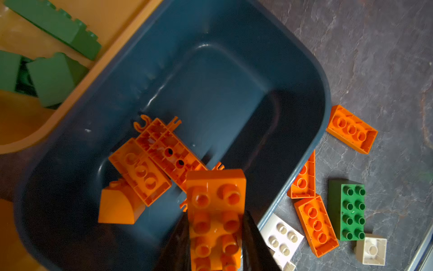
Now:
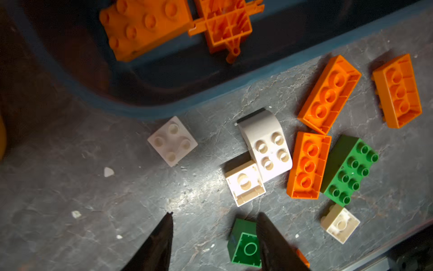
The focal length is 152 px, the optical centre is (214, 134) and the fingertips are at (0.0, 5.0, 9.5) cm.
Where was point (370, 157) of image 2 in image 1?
[358, 192]
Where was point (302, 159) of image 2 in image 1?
[309, 221]
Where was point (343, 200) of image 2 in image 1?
[359, 237]
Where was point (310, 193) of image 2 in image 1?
[330, 242]
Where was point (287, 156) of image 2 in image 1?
[295, 236]
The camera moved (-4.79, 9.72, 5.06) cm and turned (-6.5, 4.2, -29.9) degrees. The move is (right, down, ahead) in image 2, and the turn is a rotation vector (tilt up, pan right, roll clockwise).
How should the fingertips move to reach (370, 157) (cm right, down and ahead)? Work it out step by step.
Same point in image 1: (358, 192)
Lens distortion: small
Corrected for the turn = (358, 192) rotated by (6.5, -4.2, 29.9) degrees = (294, 225)
Parallax in x = 294 - 370 = -76 px
Pixels from centre = 294 - 214 = 80 px
Depth = (focal length * move right - pixels from centre * move ahead) / parallax = (152 * (-4.79) - 80 * 5.06) / (-76) = (-728.08 - 404.8) / (-76) = -1132.88 / (-76) = 14.9 cm
Right of the camera = (x - centre x) * depth / focal length = (370 - 214) * 14.9 / 152 = 15.3 cm
Down from the camera = (y - centre y) * depth / focal length = (157 - 134) * 14.9 / 152 = 2.3 cm
From the fingertips = (right, down, depth) - fingertips = (15.3, 2.3, 14.9) - (0.0, 5.0, 9.5) = (15.3, -2.7, 5.4) cm
Is that point where the fingertips would close? no
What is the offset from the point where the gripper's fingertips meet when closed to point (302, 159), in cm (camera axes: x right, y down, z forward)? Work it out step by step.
Same point in image 1: (309, 221)
Lens distortion: small
Corrected for the turn = (309, 221) rotated by (6.5, -4.2, 29.9) degrees = (243, 227)
Parallax in y = 227 - 159 = 68 px
Pixels from centre = 227 - 134 = 93 px
Depth = (focal length * move down - pixels from centre * move ahead) / parallax = (152 * 9.72 - 93 * 5.06) / 68 = (1477.44 - 470.58) / 68 = 1006.86 / 68 = 14.8 cm
Right of the camera ≈ 8.5 cm
Down from the camera ≈ 2.3 cm
From the fingertips = (right, down, depth) - fingertips = (8.5, 2.3, 14.8) - (0.0, 5.0, 9.5) = (8.5, -2.7, 5.3) cm
Is that point where the fingertips would close? no
